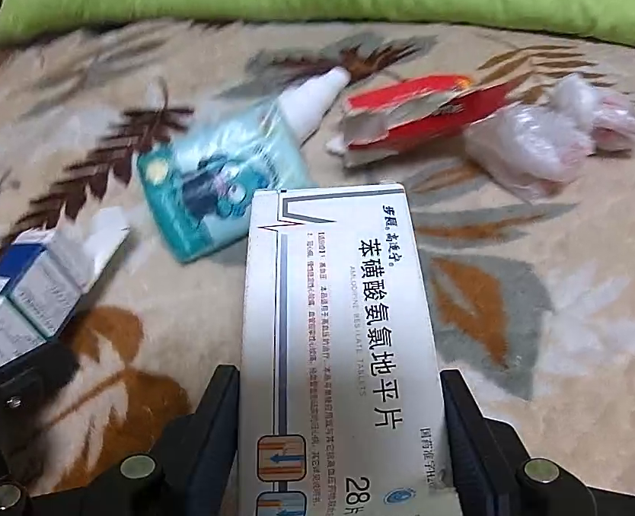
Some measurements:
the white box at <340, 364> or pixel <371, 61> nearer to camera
The white box at <340, 364>
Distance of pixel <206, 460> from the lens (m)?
~0.085 m
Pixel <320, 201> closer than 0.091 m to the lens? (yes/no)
No
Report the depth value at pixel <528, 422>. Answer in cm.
~14.1 cm
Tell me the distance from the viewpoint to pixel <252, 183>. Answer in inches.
~8.5 in
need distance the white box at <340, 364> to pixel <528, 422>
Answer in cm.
~7.6 cm
